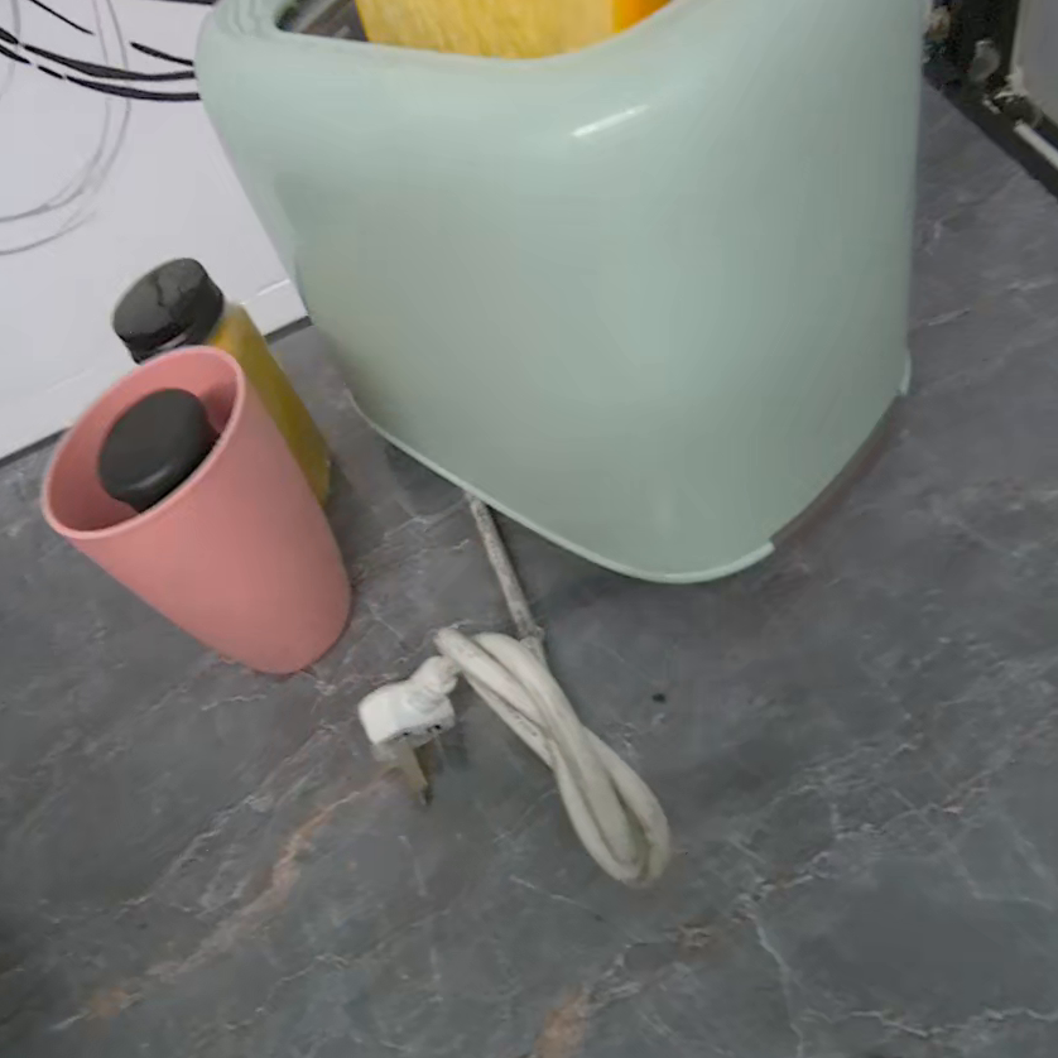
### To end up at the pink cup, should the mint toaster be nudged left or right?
left

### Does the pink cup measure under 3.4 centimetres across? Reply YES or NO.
NO.

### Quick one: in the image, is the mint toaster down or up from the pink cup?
up

